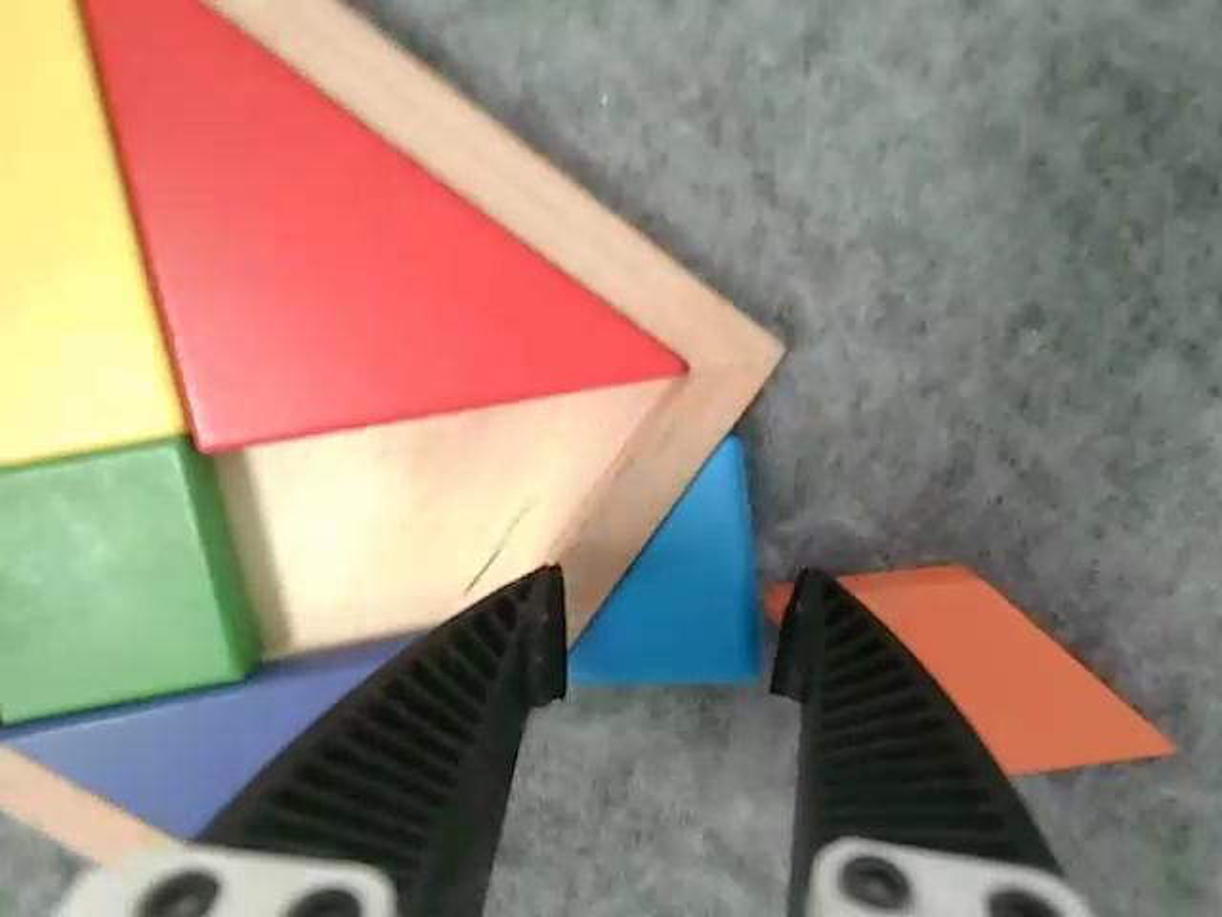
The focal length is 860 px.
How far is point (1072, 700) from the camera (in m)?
0.137
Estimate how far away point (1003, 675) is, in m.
0.136
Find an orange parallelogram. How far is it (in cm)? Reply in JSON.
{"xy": [972, 660], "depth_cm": 13.5}
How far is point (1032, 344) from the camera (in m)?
0.136
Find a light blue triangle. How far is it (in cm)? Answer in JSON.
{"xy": [678, 581], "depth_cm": 13.1}
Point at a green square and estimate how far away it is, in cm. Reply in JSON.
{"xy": [119, 577], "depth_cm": 12.2}
